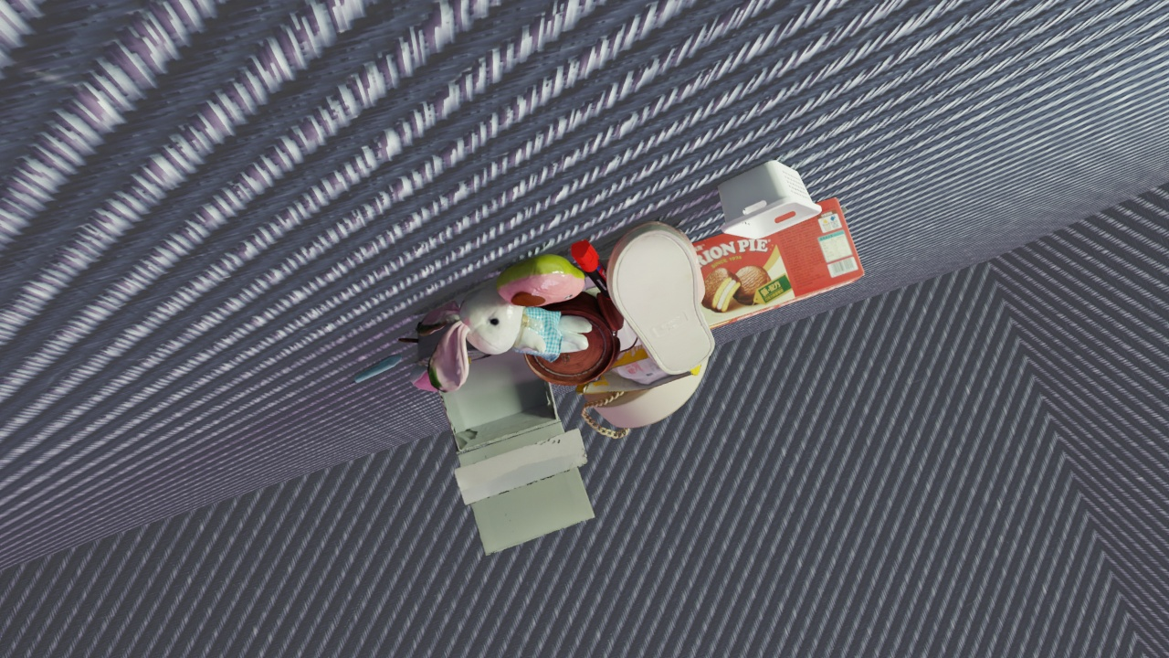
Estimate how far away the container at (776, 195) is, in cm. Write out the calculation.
Endpoints: (722, 230), (809, 193)
Real size ≈ 9.9 cm
Size in the image = √((809 − 722)² + (230 − 193)²) = 95 px
Focal length ≈ 840 px
Depth = focal length × real size / size in the image = 840 × 9.9 / 95 = 87.5 cm
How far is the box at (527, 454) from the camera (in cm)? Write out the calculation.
Endpoints: (483, 357), (543, 536)
Real size ≈ 27.3 cm
Size in the image = √((543 − 483)² + (536 − 357)²) = 189 px
Depth = focal length × real size / size in the image = 840 × 27.3 / 189 = 121.3 cm
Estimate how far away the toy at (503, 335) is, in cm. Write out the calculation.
Endpoints: (414, 380), (591, 324)
Real size ≈ 21.7 cm
Size in the image = √((591 − 414)² + (380 − 324)²) = 186 px
Depth = focal length × real size / size in the image = 840 × 21.7 / 186 = 98.0 cm
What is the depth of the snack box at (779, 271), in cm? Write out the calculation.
Endpoints: (703, 298), (856, 248)
Real size ≈ 21.7 cm
Size in the image = √((856 − 703)² + (298 − 248)²) = 161 px
Depth = focal length × real size / size in the image = 840 × 21.7 / 161 = 113.2 cm
